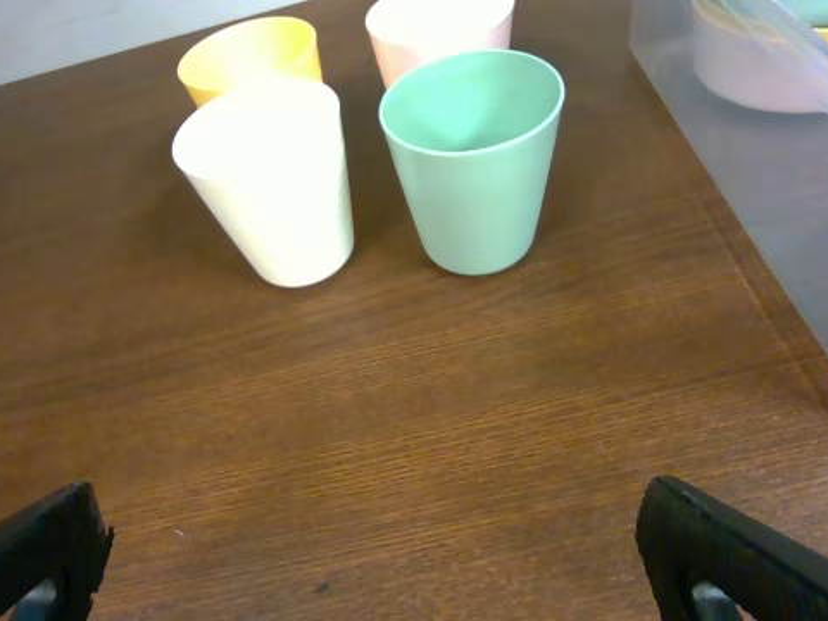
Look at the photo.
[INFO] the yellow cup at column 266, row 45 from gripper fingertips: 30.6 cm.
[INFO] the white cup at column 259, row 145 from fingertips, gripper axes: Left 5.9 cm, up 2.4 cm and forward 21.8 cm.
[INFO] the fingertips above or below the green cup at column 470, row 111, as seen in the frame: Below.
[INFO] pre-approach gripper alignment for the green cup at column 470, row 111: Right 4.5 cm and up 4.0 cm.
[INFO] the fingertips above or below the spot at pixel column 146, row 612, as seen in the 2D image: Above.
